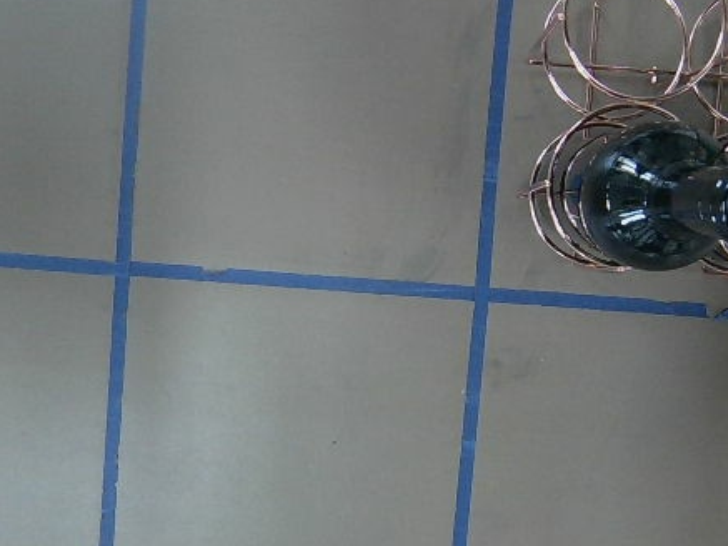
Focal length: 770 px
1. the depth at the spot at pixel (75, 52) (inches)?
From the lens, the spot at pixel (75, 52) is about 20.9 inches away.
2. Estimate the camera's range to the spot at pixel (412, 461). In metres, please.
The spot at pixel (412, 461) lies at roughly 0.528 metres from the camera.
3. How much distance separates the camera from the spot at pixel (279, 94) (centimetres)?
Seen from the camera, the spot at pixel (279, 94) lies at a depth of 52.3 centimetres.
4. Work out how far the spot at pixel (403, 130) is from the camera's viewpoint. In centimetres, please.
The estimated depth of the spot at pixel (403, 130) from the camera is 52.0 centimetres.
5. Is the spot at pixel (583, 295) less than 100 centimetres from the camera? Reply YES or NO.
YES
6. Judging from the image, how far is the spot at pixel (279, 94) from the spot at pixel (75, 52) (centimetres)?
The spot at pixel (279, 94) and the spot at pixel (75, 52) sit about 13.8 centimetres from each other.
